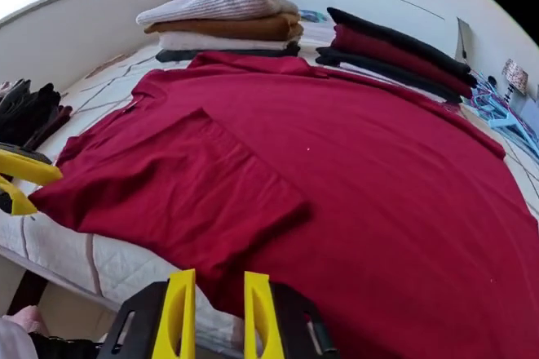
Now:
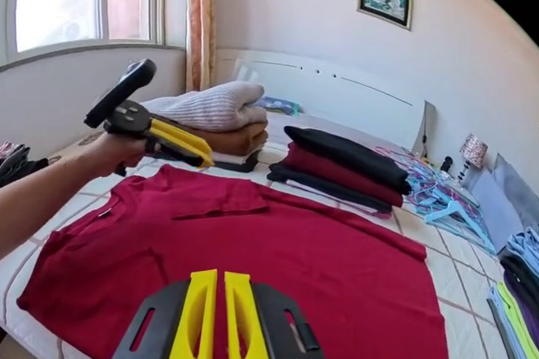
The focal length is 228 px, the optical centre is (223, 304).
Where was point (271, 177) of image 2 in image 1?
[320, 61]
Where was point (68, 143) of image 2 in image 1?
[74, 79]
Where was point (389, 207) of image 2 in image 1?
[457, 98]
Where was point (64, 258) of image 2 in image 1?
[87, 157]
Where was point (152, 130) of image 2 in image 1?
moved
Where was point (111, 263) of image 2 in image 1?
[146, 143]
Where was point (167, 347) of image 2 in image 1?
moved
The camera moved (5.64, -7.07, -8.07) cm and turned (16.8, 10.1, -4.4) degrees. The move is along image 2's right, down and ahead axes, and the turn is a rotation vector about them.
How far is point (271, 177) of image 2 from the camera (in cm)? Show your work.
Match in image 1: (320, 61)
Lens distortion: too large to triangulate
Depth ≈ 57.4 cm
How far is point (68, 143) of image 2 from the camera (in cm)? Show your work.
Match in image 1: (74, 79)
Lens distortion: too large to triangulate
Depth ≈ 84.1 cm
